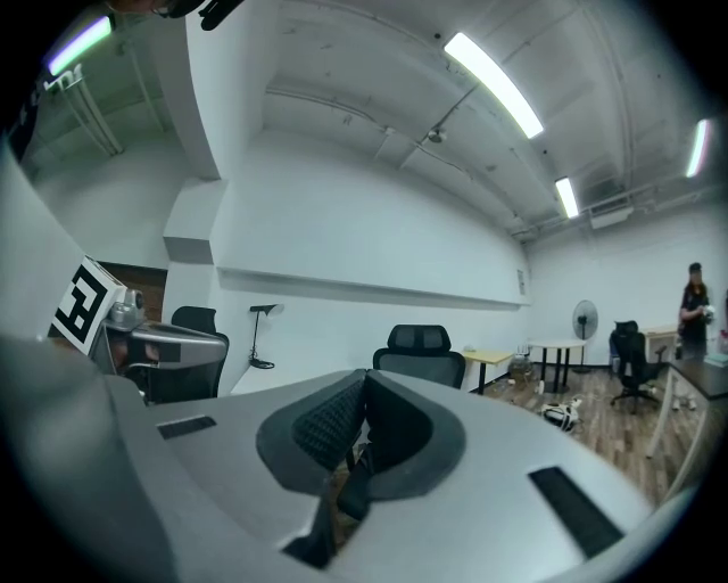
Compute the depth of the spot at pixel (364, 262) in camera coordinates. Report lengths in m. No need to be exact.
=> About 1.5 m from the camera.
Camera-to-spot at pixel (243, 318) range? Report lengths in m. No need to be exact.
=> The spot at pixel (243, 318) sits about 1.2 m away.
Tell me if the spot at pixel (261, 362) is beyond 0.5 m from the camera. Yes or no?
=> Yes.
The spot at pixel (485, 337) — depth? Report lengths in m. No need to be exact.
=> It's about 2.3 m away.
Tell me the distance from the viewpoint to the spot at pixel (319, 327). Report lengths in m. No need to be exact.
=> About 1.4 m from the camera.
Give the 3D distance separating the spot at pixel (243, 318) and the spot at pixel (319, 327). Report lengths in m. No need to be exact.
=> About 0.6 m, straight-line.
